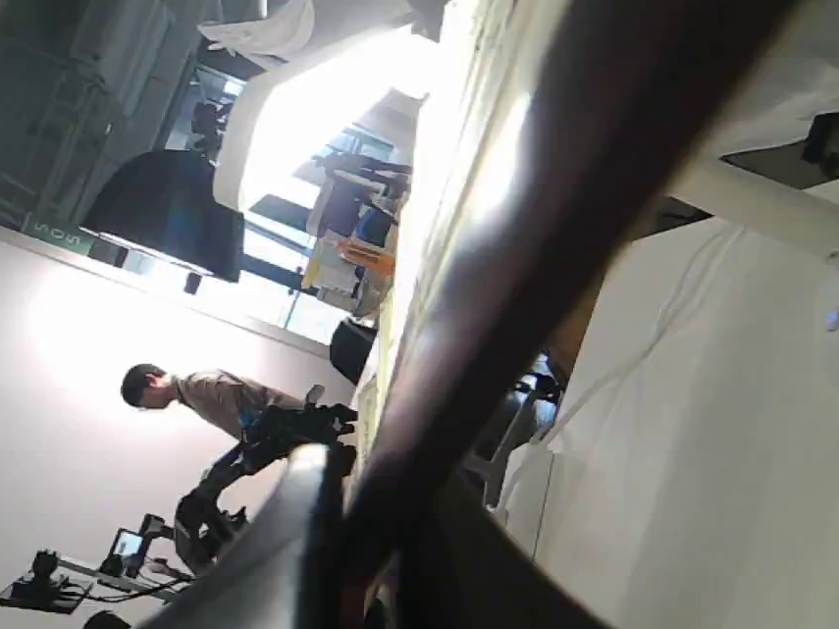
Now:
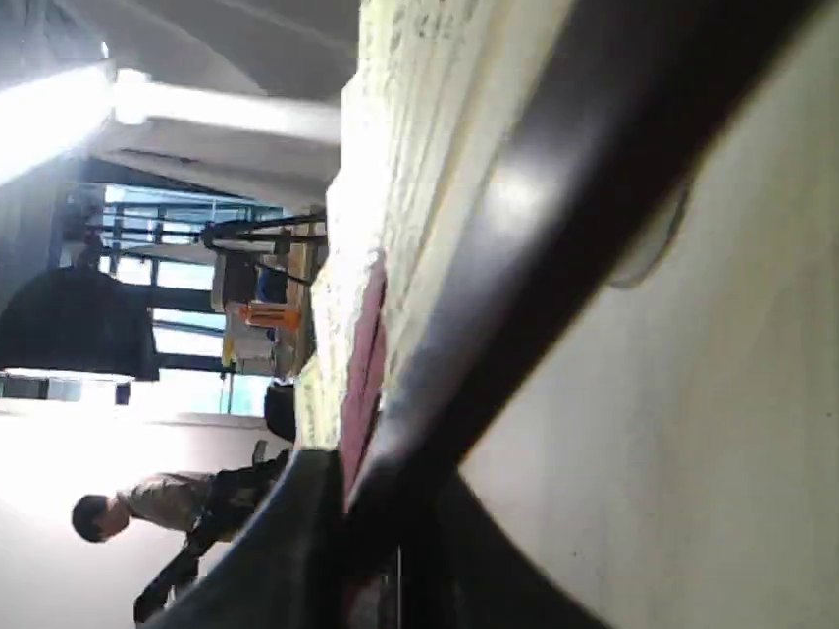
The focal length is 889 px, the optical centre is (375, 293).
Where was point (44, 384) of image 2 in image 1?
[123, 252]
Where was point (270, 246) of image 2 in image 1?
[381, 187]
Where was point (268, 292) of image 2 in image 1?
[368, 231]
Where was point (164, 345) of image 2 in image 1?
[250, 249]
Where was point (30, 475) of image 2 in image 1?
[94, 336]
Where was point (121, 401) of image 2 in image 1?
[189, 290]
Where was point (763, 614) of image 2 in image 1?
out of view
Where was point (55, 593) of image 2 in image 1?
[89, 452]
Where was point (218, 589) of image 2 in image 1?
on the gripper
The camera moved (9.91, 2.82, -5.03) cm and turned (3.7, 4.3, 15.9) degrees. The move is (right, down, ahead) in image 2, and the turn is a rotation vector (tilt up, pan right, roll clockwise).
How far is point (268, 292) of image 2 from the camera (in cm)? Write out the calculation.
Match in image 1: (368, 231)
Lens distortion: small
Without the rotation = (368, 231) rotated by (-3.7, -4.3, -15.9) degrees = (293, 301)
Shift in x = 293 - 268 = 25 px
Pixels from centre = 293 - 375 = -82 px
Depth = (focal length * move right - pixels from centre * move ahead) / shift = (889 * 9.91 - (-82) * (-5.03)) / 25 = (8809.99 - 412.46) / 25 = 8397.53 / 25 = 335.9 cm
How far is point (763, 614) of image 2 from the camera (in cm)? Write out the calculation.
Match in image 1: out of view, so can't triangulate
Depth by eye ≈ 38.8 cm
